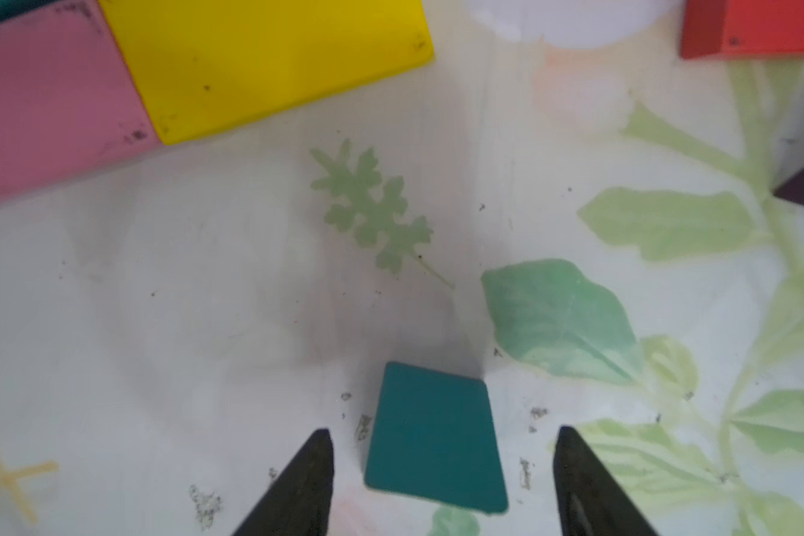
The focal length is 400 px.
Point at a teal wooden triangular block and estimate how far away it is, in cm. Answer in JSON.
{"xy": [434, 458], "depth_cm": 9.0}
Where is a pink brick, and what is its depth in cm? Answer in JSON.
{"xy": [15, 109], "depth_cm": 8.2}
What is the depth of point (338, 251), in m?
0.11
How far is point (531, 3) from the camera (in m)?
0.09
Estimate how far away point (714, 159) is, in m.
0.10
